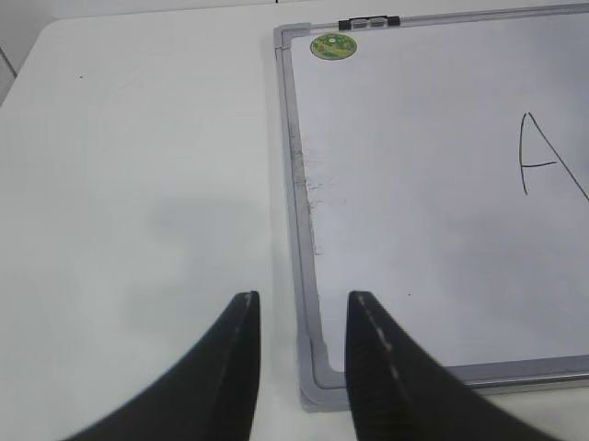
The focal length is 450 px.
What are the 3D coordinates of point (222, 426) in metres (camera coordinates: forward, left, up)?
(0.069, 0.011, -0.034)

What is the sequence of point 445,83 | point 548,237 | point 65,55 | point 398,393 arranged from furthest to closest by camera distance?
1. point 65,55
2. point 445,83
3. point 548,237
4. point 398,393

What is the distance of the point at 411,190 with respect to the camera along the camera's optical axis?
1.373 feet

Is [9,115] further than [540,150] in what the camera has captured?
Yes

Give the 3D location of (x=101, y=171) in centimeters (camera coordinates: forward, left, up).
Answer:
(45.6, 19.3, 3.4)

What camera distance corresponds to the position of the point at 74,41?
61.9cm

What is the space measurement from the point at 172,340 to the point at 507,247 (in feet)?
0.90

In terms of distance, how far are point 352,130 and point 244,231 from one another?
163 millimetres

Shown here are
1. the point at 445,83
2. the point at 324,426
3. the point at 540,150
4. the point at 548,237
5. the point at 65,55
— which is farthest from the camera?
the point at 65,55

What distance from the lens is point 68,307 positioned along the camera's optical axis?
0.36 metres

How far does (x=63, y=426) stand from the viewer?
11.81 inches

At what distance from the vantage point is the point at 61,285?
14.61 inches

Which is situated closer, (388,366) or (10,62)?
(388,366)

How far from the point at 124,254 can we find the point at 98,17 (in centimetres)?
43.2

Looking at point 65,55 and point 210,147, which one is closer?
point 210,147

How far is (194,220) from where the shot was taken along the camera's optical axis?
41.1cm

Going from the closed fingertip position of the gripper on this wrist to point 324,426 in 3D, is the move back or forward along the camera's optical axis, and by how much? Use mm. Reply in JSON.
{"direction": "forward", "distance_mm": 174}

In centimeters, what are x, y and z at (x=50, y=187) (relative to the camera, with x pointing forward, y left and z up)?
(44.3, 23.7, 1.7)

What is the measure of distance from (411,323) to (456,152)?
19.2cm

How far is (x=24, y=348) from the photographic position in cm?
33.6

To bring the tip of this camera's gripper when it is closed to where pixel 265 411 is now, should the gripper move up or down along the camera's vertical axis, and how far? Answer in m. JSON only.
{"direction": "down", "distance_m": 0.101}

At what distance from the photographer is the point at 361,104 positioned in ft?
1.63

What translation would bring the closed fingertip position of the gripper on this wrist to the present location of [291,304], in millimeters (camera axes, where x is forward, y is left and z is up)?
(232, 5, -42)

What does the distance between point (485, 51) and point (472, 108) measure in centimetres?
9.9

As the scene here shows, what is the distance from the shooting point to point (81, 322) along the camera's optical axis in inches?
13.74

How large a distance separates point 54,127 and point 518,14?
0.57 m

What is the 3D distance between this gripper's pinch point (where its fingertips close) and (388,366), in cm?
4.1
